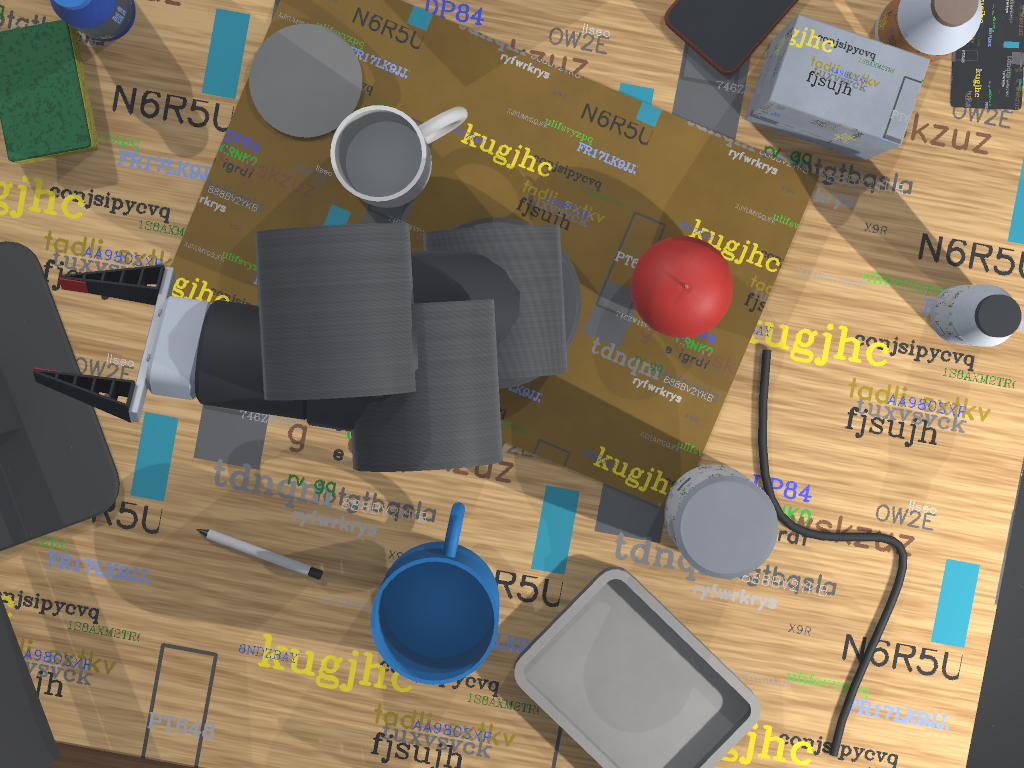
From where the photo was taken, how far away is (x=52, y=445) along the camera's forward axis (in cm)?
163.5

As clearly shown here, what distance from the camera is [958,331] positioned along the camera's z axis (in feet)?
5.092

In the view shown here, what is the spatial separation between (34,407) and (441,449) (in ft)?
1.383

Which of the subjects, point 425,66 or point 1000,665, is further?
point 1000,665

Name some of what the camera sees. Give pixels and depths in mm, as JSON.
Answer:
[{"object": "coaster", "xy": [305, 80], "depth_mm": 1629}, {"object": "bottle", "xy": [975, 315], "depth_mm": 1514}]

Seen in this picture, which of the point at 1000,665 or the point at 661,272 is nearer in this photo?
the point at 661,272

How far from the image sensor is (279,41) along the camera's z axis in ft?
5.340

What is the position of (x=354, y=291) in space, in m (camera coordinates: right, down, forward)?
(-0.096, -0.056, 1.315)

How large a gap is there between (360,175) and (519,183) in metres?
0.120

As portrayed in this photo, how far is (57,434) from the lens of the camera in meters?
1.635

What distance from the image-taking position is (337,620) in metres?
1.650

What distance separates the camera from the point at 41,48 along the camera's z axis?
5.244ft

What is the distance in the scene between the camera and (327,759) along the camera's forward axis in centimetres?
165.4

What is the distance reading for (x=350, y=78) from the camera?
5.344ft

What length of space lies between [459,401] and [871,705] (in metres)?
0.484

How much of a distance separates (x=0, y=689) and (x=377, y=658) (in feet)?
1.052

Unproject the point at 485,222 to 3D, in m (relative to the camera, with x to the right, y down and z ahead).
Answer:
(-0.020, -0.120, 1.602)
